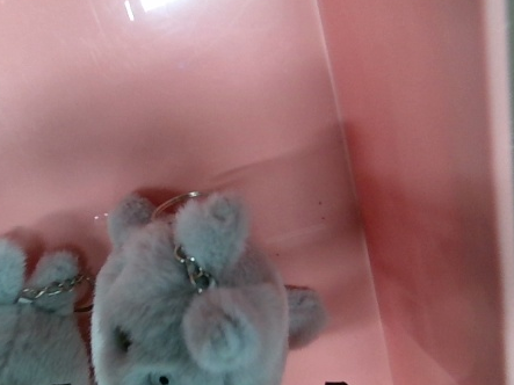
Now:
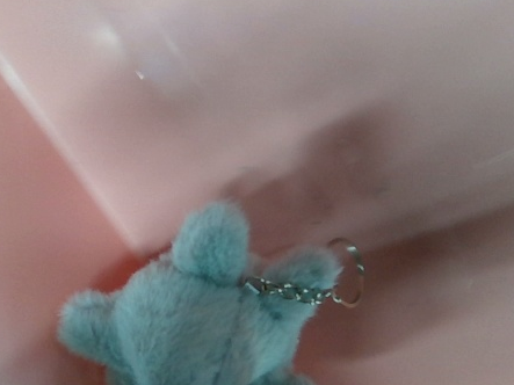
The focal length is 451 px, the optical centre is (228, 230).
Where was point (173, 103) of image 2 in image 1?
out of view
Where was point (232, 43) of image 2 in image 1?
[11, 125]
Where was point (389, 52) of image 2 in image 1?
[135, 155]
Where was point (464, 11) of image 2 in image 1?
[186, 136]
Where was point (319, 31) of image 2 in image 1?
[83, 130]
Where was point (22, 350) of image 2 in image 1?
out of view
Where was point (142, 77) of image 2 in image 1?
out of view
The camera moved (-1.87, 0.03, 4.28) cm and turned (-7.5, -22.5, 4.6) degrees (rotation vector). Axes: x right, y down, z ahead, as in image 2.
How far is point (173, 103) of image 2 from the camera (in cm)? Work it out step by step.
Same point in image 1: out of view, so can't triangulate
Estimated depth ≈ 16.9 cm
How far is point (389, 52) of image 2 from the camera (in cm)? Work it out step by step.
Same point in image 1: (135, 155)
Lens distortion: small
Without the rotation = (135, 155) rotated by (7.5, 22.5, -4.6) degrees = (306, 93)
Shift in x = 306 - 389 = -83 px
Pixels from centre = 306 - 228 = 78 px
Depth = (focal length * move right - pixels from centre * move ahead) / shift = (451 * (-1.87) - 78 * 4.28) / (-83) = (-843.37 - 333.84) / (-83) = -1177.21 / (-83) = 14.2 cm
